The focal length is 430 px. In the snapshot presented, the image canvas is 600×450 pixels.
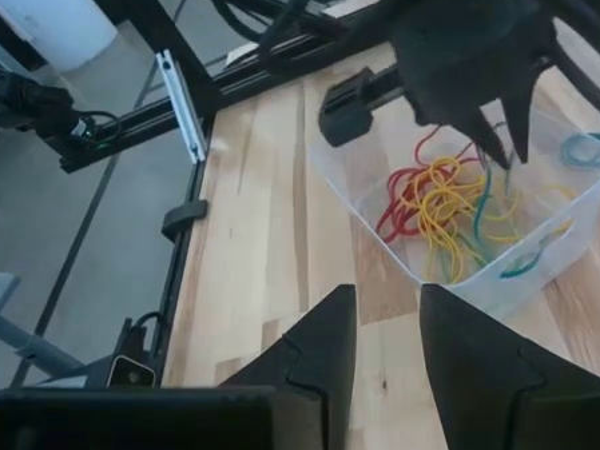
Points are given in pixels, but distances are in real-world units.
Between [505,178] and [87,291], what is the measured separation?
1949 mm

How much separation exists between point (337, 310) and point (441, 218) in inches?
10.85

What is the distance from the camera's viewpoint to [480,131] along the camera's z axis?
0.249m

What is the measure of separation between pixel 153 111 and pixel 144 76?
110.11 inches

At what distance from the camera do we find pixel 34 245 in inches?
95.16

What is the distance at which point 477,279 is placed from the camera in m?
0.231

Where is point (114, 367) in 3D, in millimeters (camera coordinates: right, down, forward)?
(-143, 111, 351)

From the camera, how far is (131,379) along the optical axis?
14.27 inches

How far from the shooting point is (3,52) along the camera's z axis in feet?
12.418

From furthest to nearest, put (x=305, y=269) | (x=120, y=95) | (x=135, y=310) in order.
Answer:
(x=120, y=95) → (x=135, y=310) → (x=305, y=269)

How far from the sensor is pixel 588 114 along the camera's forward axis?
353 mm

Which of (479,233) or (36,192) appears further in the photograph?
(36,192)

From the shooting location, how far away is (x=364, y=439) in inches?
11.07

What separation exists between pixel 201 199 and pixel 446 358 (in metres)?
0.465

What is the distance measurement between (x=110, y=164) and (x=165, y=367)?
97.39 inches

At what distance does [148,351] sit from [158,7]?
0.416m

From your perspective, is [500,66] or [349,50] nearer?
[500,66]

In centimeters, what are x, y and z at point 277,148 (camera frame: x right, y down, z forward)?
(-2.6, -9.2, 53.1)

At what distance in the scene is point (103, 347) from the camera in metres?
1.684

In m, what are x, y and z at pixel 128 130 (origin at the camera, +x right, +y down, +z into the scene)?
(-0.265, -0.148, 0.710)

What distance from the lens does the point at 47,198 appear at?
2.701m

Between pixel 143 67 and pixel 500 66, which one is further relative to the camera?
pixel 143 67

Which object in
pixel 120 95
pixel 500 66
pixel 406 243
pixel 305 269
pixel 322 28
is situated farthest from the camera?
pixel 120 95
